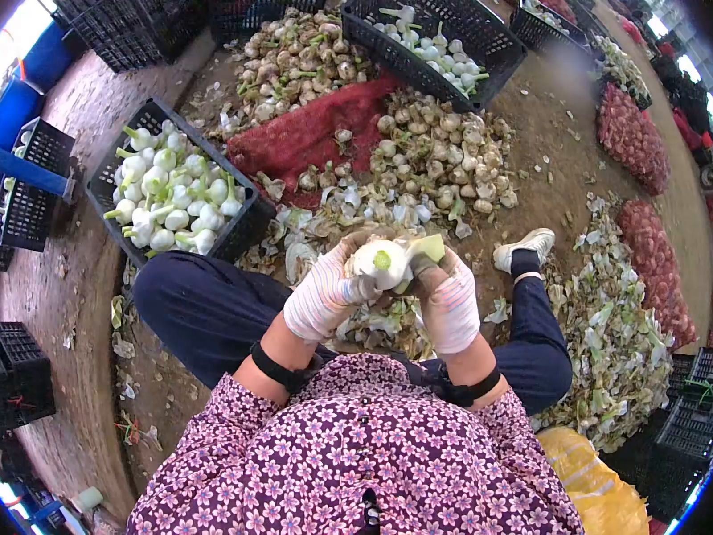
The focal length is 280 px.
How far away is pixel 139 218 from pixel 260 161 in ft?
1.191

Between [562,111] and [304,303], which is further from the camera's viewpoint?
[562,111]

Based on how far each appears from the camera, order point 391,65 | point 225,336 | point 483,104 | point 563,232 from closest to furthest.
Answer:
point 225,336, point 483,104, point 391,65, point 563,232

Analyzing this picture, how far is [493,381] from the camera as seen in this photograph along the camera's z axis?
0.301 m

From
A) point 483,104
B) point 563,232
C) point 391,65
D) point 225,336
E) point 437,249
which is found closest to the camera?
point 437,249

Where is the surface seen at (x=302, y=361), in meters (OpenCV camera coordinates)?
(-0.068, 0.119, 0.330)

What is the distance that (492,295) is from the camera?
0.740 meters

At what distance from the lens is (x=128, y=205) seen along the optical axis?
0.450m

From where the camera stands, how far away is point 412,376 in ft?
1.248

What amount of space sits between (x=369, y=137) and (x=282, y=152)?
257mm

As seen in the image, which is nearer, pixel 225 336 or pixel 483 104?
pixel 225 336

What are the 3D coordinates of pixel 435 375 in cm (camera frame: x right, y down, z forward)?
(11.2, 15.3, 35.6)

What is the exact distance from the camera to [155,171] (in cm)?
45.5

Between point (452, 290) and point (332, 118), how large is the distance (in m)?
0.624

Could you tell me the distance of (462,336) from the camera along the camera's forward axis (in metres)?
0.291

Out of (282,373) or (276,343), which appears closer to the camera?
(276,343)

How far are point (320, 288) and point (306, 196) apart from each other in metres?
0.475

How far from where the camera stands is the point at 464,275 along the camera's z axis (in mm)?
299

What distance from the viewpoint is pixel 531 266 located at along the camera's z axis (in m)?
0.645

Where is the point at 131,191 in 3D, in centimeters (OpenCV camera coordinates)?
(-52.2, -17.6, 46.3)

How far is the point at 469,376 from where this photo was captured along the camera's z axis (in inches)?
11.92

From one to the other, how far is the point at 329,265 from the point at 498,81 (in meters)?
0.732

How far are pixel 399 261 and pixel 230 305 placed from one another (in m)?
0.239
